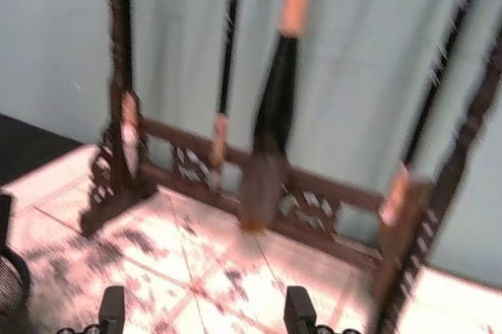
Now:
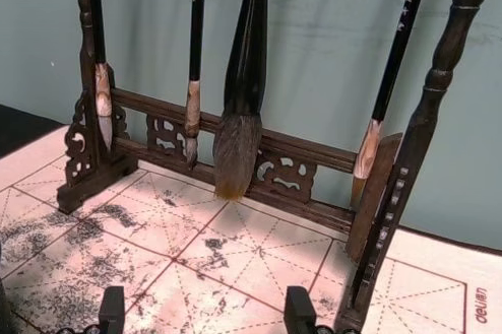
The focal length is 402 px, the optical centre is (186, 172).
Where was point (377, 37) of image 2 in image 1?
[404, 75]
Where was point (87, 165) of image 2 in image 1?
[111, 191]
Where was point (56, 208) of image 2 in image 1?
[77, 231]
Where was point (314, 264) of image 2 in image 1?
[335, 301]
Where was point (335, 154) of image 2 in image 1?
[360, 192]
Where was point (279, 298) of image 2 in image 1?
out of view
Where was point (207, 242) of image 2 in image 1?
[228, 273]
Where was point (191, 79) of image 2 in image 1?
[218, 113]
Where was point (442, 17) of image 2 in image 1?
[473, 64]
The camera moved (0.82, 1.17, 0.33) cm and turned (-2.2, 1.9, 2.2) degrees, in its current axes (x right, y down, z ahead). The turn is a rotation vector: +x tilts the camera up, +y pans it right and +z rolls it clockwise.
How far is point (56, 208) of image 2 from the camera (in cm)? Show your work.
Match in image 1: (77, 231)
Lens distortion: small
Corrected for the turn = (77, 231) rotated by (2.2, -1.9, -2.2) degrees = (65, 220)
Disparity in y = 220 − 208 = 12 px
Pixels from centre = 220 − 172 = 48 px
Depth = (focal length × move down − pixels from centre × move ahead) ÷ disparity = (402 × 1.17 − 48 × 0.33) ÷ 12 = (470.34 − 15.84) ÷ 12 = 454.5 ÷ 12 = 37.9 cm
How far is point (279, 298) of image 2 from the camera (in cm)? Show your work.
Match in image 1: out of view, so can't triangulate
Depth ≈ 28.4 cm
